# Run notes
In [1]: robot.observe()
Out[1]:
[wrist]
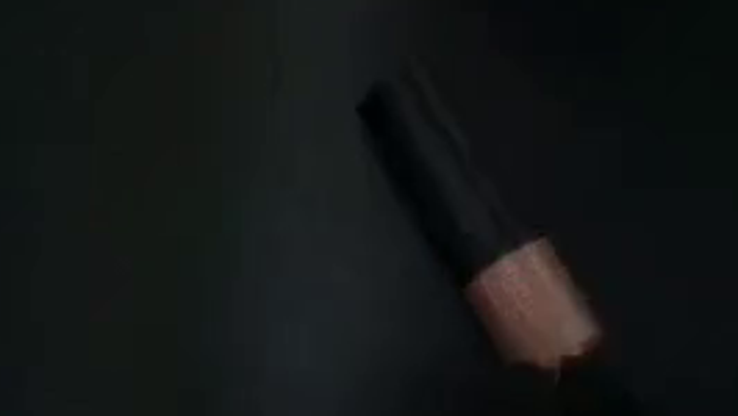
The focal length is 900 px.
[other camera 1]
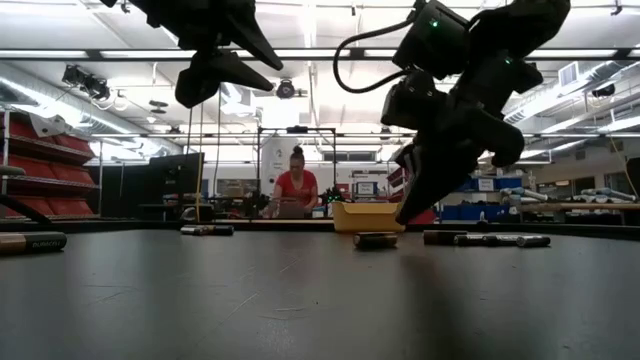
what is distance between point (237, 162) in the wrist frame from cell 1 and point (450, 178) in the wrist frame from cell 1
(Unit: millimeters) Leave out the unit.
34
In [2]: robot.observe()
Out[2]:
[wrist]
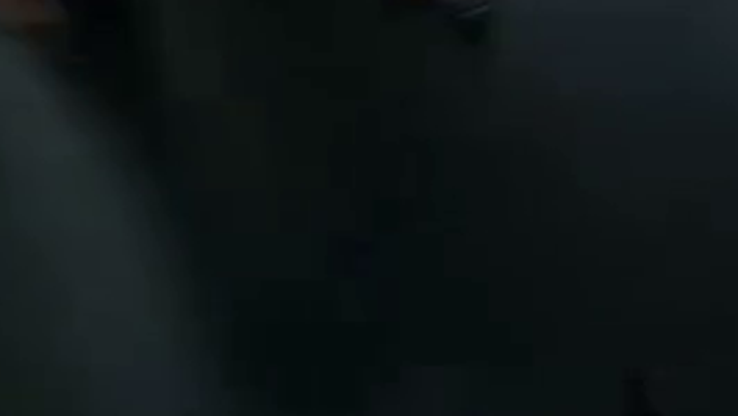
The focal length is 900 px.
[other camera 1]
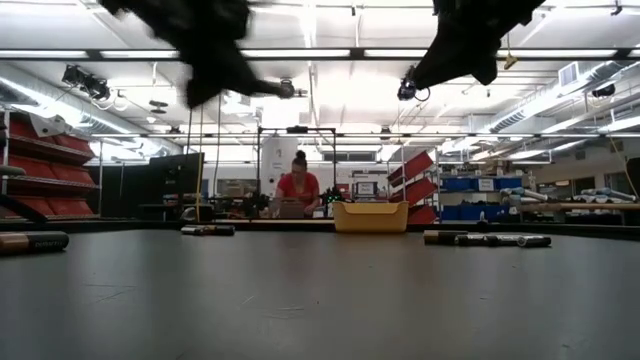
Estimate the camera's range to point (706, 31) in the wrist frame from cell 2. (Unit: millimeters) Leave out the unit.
422
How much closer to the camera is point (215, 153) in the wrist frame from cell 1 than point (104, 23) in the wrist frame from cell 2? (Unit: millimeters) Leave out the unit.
357
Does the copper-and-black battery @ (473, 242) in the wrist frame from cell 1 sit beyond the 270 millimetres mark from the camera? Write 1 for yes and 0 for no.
0
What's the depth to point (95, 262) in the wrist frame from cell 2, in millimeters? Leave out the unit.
404
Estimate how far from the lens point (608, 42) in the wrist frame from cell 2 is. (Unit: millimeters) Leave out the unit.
428
